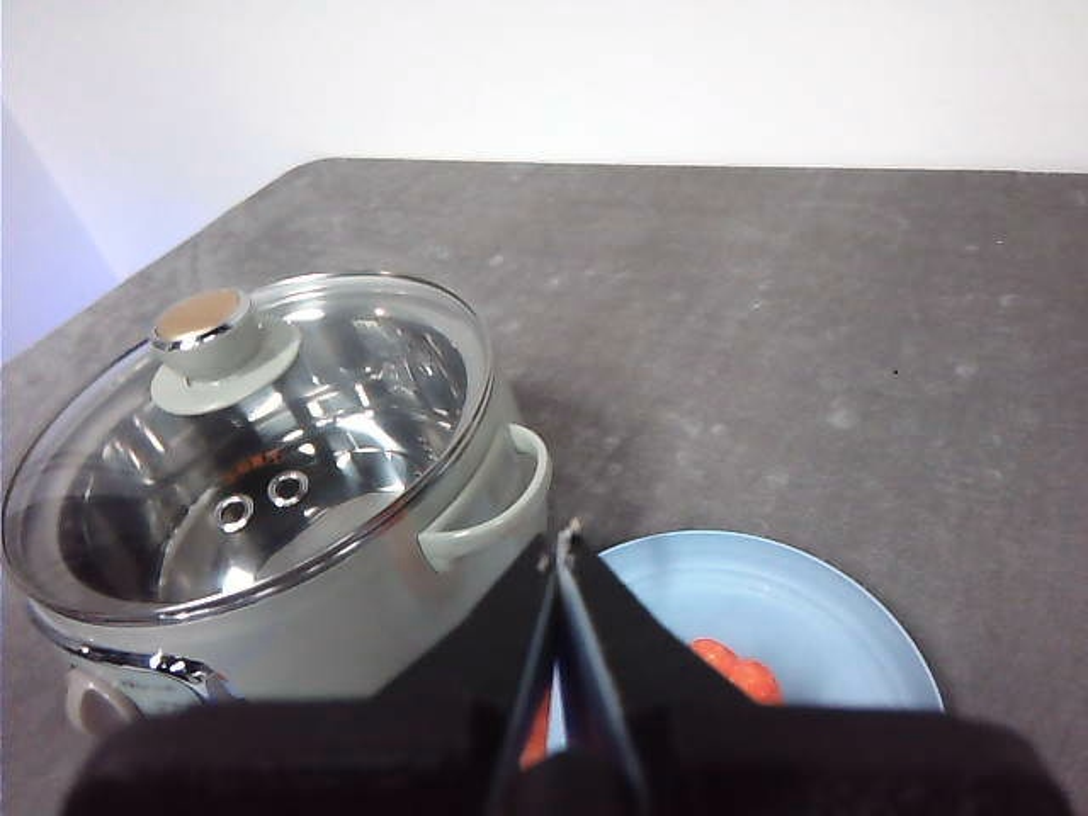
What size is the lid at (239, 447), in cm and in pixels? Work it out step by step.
True size ≈ 23.5 cm
Edge pixels: (51, 606), (432, 285)
Apparent size = √((432 - 51)² + (606 - 285)²) = 498 px
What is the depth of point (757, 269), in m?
0.621
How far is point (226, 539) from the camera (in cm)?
42.8
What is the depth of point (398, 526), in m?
0.309
